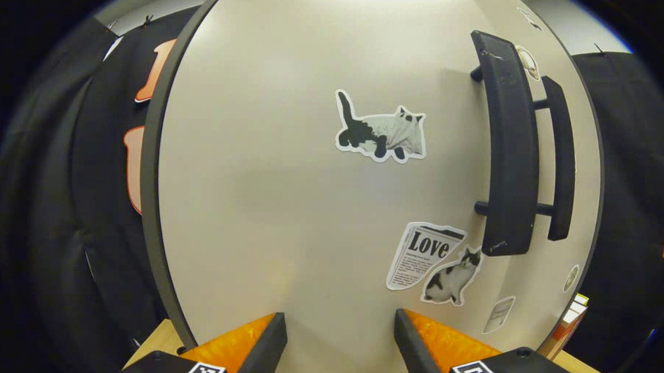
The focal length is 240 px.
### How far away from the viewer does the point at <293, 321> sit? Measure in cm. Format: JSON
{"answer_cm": 14.4}

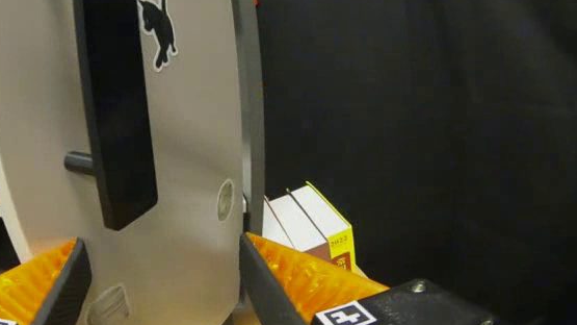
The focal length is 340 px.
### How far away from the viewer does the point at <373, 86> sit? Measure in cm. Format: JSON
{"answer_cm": 86.5}

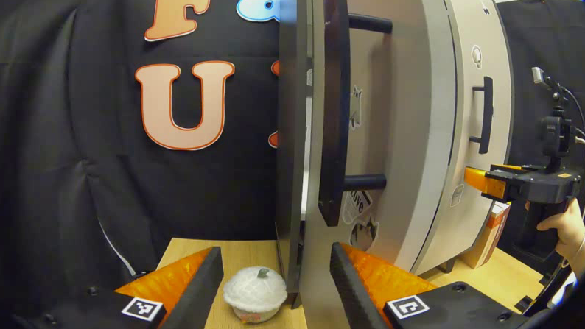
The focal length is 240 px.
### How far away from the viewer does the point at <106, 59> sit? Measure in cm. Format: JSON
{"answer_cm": 53.9}

